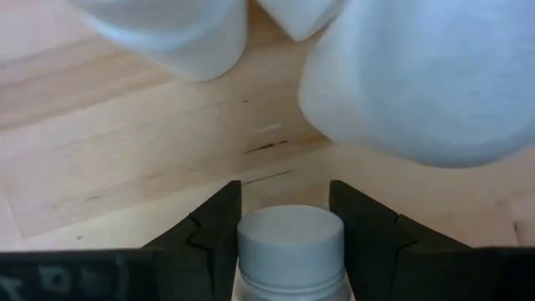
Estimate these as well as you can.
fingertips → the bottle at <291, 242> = 34 mm
